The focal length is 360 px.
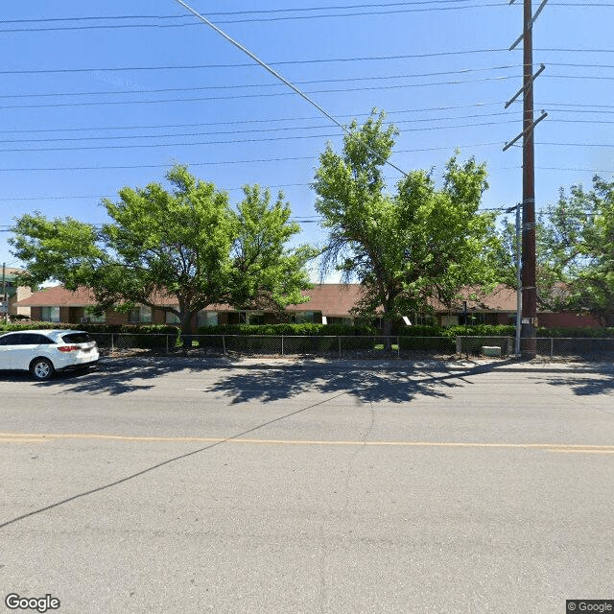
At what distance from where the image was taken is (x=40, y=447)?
201 inches

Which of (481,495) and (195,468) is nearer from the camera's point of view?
(481,495)

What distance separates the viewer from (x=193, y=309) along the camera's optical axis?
17.6 metres

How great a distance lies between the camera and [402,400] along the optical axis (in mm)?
8406

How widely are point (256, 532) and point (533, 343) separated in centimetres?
1587

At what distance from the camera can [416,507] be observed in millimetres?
3480

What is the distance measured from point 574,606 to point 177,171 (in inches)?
677

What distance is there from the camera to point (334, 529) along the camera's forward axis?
10.2 ft

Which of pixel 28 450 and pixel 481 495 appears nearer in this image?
pixel 481 495

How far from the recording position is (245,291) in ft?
51.9

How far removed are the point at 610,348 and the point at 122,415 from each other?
20991 mm

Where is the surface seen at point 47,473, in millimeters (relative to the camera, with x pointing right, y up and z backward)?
(-3074, -1971, -4219)

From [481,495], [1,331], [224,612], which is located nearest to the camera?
[224,612]

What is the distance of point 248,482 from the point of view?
13.2ft

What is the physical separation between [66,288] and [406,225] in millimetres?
15011

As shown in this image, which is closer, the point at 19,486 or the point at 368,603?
the point at 368,603

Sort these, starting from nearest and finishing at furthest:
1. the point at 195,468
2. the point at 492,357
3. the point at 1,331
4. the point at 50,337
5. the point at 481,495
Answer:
the point at 481,495
the point at 195,468
the point at 50,337
the point at 492,357
the point at 1,331

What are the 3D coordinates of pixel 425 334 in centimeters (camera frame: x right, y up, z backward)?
(607, -140, -1825)

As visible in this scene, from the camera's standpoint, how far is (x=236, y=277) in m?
15.5

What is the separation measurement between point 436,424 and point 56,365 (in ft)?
35.7

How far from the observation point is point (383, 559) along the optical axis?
2715 mm

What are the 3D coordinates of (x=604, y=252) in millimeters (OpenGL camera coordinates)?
(13172, 2397, -15750)

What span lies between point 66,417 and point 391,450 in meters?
5.96
